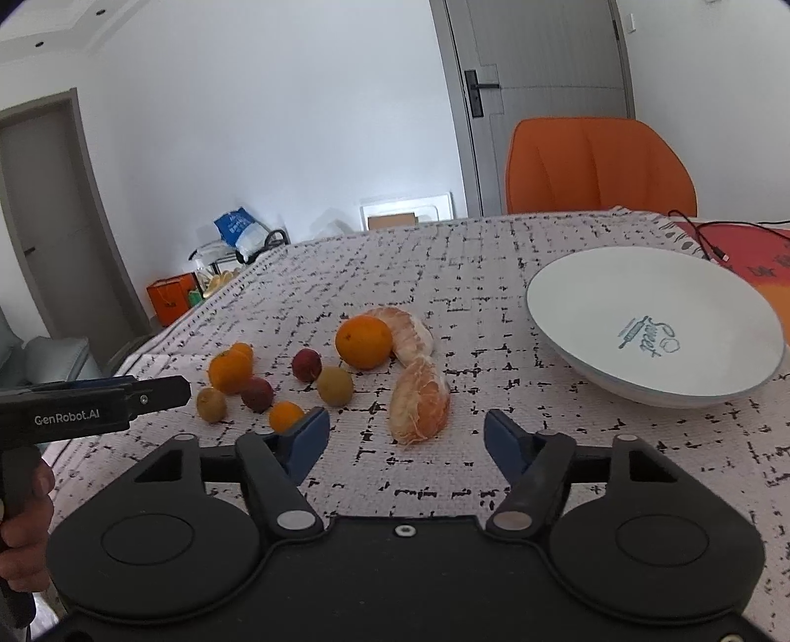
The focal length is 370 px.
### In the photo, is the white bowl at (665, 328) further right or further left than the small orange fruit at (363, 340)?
right

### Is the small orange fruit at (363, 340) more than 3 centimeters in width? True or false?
true

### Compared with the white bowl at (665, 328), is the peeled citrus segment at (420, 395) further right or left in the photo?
left

